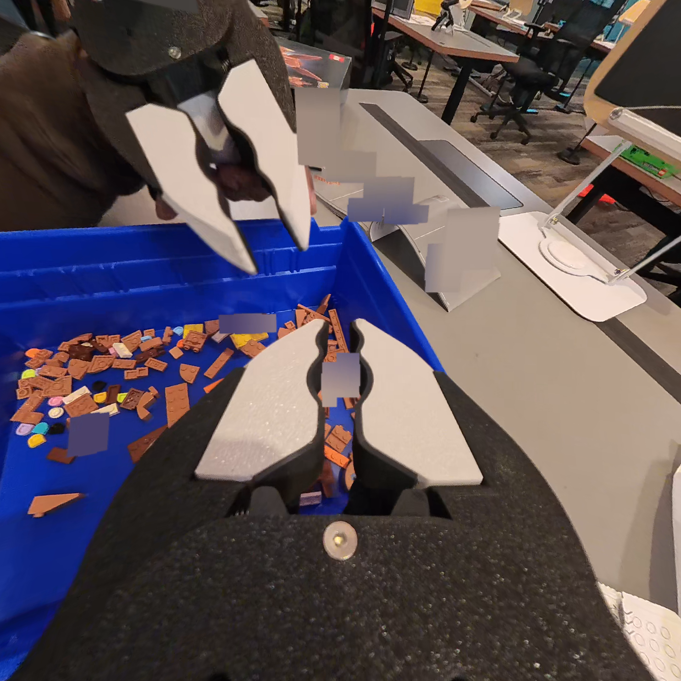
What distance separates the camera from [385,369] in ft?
0.316

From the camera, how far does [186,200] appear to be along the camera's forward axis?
0.140 metres

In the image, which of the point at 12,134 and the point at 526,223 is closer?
the point at 12,134

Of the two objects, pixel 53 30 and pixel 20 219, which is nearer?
pixel 20 219

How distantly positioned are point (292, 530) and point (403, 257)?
15.17 inches

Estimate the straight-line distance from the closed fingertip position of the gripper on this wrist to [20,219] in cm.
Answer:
26.9

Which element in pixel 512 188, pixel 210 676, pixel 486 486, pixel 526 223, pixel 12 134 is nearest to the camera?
pixel 210 676

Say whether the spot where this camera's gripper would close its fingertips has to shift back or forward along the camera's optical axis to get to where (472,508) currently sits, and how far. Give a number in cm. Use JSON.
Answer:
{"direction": "back", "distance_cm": 8.6}

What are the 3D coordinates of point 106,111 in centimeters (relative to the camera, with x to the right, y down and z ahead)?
(-11.2, -10.9, 13.6)

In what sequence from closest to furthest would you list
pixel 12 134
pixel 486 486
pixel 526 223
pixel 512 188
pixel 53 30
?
pixel 486 486 < pixel 12 134 < pixel 526 223 < pixel 512 188 < pixel 53 30

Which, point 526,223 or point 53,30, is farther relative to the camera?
point 53,30

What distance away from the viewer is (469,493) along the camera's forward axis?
0.061 meters

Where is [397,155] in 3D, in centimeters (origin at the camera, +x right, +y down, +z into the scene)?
(11.3, -36.6, 56.6)

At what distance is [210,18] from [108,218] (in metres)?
0.286

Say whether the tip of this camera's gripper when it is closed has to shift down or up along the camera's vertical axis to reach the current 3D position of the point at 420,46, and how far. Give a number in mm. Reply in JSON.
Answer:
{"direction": "up", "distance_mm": 4436}

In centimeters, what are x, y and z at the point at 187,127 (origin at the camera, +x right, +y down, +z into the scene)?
(-7.5, -10.4, 14.0)

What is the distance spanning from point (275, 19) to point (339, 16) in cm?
287.8

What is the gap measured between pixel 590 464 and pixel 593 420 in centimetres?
5.1

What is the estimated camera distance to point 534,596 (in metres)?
0.044

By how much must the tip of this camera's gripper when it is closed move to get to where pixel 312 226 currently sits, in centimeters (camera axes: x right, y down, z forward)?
(-2.3, -8.7, 9.3)

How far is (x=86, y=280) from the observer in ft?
0.683

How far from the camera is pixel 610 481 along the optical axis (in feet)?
0.868

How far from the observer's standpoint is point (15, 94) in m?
0.182

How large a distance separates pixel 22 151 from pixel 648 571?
56.3 cm

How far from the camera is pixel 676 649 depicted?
0.188m

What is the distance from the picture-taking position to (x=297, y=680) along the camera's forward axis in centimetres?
3.7

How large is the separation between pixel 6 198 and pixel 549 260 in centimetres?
61.1
